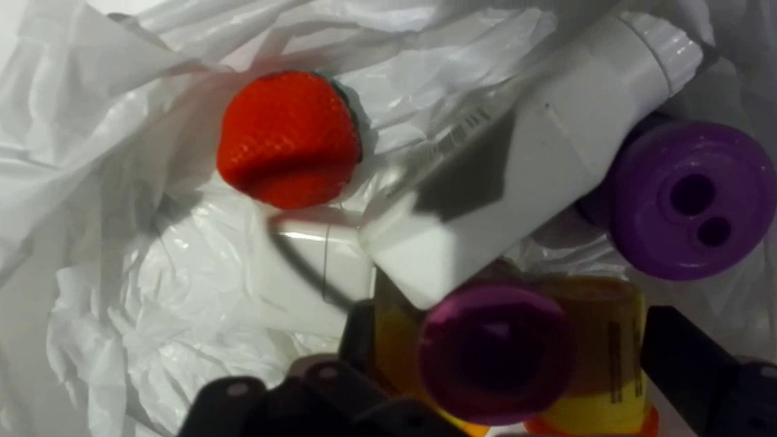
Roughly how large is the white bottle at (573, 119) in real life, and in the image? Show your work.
True span ≈ 10.6 cm
Edges: (376, 263), (686, 37)
Span in pixels = √((686 - 376)² + (263 - 37)²) = 384 px
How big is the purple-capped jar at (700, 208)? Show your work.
True span ≈ 4.5 cm
Edges: (621, 148), (753, 248)
Span in pixels = √((753 - 621)² + (248 - 148)²) = 166 px
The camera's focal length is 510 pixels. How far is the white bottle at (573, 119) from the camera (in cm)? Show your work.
Depth = focal length × true span / span in pixels = 510 × 10.6 / 384 = 14.1 cm
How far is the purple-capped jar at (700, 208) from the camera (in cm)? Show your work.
Depth = focal length × true span / span in pixels = 510 × 4.5 / 166 = 13.8 cm
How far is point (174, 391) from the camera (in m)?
0.229
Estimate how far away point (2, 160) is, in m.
0.135
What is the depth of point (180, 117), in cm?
15.7
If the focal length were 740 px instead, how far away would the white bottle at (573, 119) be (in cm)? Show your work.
Depth = focal length × true span / span in pixels = 740 × 10.6 / 384 = 20.4 cm
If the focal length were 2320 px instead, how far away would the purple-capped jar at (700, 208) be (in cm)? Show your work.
Depth = focal length × true span / span in pixels = 2320 × 4.5 / 166 = 62.9 cm
